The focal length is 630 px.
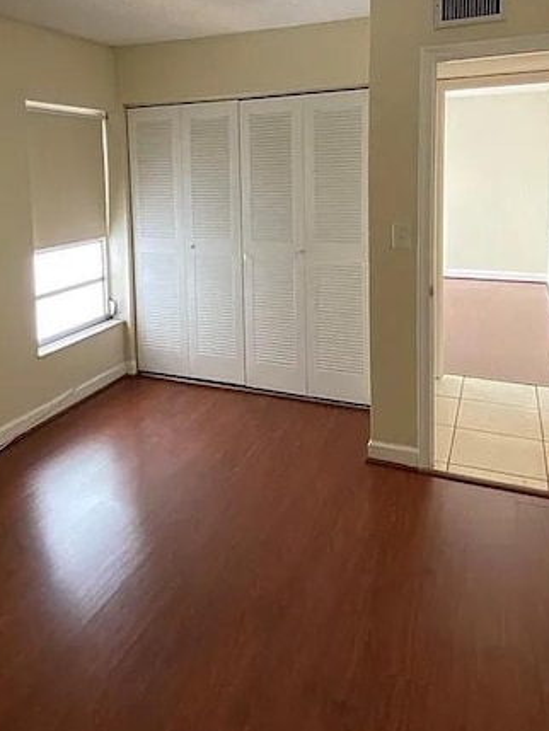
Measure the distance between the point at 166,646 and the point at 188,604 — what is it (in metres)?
0.21

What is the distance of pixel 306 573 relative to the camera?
2.69 m

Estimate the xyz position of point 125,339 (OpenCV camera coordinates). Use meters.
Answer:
(-1.13, -0.22, 4.73)

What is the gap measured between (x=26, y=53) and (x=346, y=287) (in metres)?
2.41

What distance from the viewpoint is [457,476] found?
3444mm

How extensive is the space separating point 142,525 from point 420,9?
2689mm

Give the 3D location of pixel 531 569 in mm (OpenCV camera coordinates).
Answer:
(966, 734, 2759)

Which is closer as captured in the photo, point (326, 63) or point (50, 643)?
point (50, 643)

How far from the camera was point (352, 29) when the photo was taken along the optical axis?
3530 millimetres

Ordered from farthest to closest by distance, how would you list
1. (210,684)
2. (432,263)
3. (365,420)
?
(365,420) > (432,263) > (210,684)

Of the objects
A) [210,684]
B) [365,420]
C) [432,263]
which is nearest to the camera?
[210,684]

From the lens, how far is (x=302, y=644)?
92.0 inches

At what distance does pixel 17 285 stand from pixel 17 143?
2.72ft

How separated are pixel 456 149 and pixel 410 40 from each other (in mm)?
6022

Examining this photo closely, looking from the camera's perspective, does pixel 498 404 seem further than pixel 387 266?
Yes

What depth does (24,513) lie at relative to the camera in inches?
120

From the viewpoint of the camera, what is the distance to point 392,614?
2.50m

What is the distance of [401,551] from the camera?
2846 millimetres

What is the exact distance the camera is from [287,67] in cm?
371

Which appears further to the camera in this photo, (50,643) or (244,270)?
(244,270)

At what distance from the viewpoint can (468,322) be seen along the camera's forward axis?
6.47m

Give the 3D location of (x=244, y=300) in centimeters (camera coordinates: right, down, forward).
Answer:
(-21, -47, 433)

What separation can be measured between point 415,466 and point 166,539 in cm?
134
